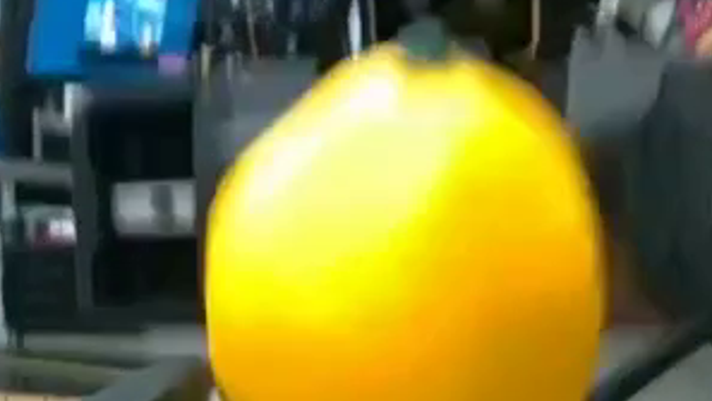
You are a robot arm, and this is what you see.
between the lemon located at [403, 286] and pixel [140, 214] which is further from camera Pixel [140, 214], it's more distant.
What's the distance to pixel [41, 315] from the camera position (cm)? Estimated at 310.4 cm.
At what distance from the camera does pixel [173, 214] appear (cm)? It's 19.3 cm away.
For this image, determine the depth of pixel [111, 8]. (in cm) The camera is 135.6 cm from pixel [111, 8].
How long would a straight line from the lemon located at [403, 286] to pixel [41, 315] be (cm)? ~329.9 cm
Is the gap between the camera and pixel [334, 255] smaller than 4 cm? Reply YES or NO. NO
